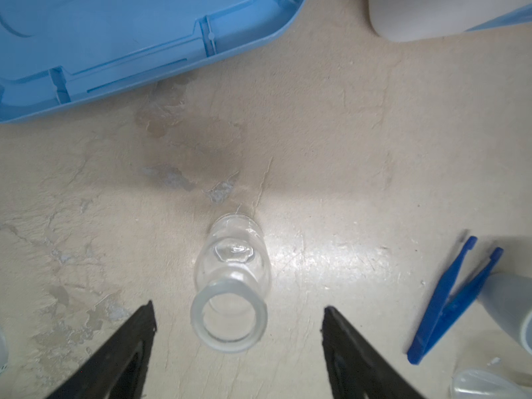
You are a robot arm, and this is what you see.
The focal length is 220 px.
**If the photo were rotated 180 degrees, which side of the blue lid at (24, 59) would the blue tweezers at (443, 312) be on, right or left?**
left

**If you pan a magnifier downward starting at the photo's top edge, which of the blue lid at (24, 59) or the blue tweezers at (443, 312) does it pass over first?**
the blue lid

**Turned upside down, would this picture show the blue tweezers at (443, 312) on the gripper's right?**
no

